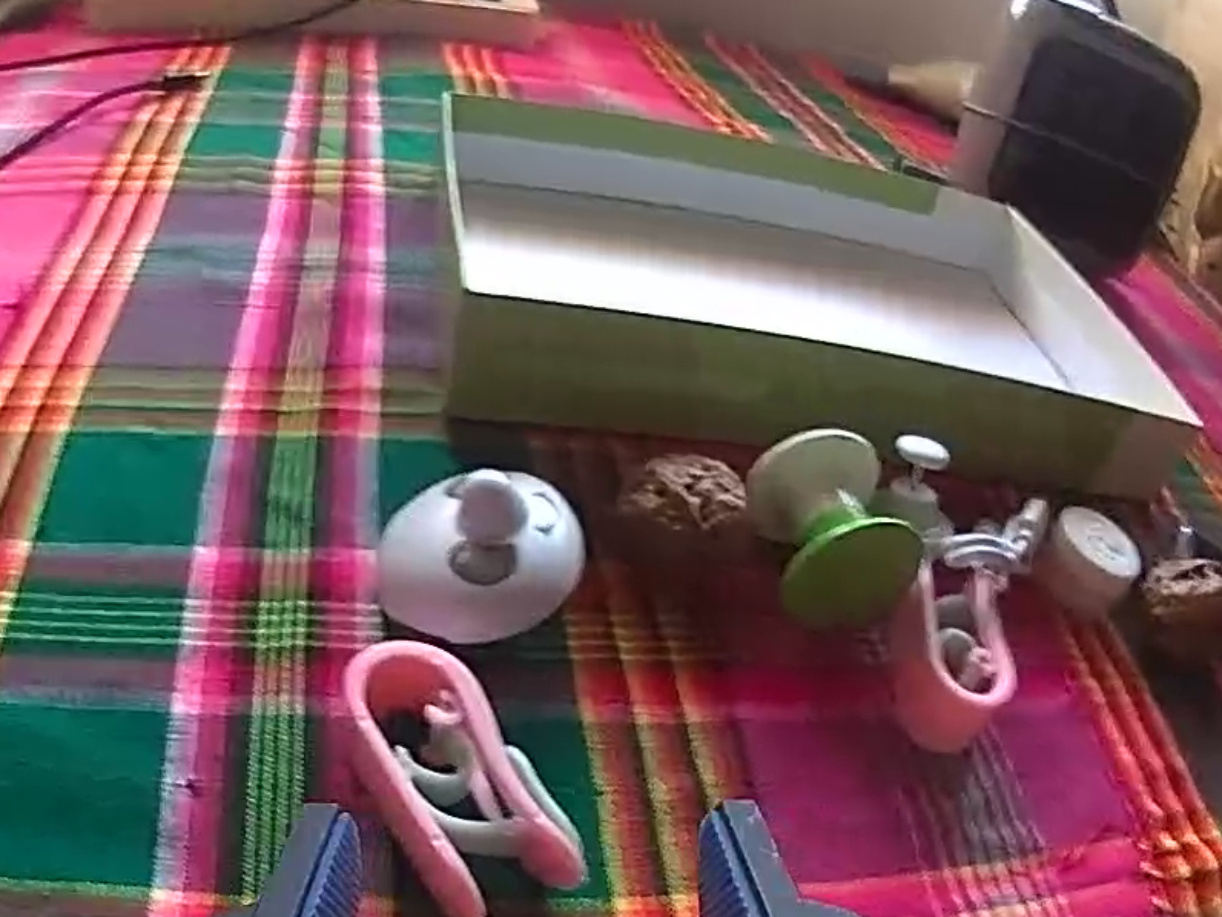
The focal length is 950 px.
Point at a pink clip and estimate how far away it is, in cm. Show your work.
Pixel: (401, 676)
Endpoints: (387, 822), (506, 744)
Apparent span = √((506 − 387)² + (822 − 744)²) = 142 px
Physical span ≈ 2.3 cm
Depth = focal length × physical span ÷ apparent span = 950 × 2.3 ÷ 142 = 15.4 cm
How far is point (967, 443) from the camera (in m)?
0.247
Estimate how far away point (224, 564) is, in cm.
18.7
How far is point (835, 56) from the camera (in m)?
0.617
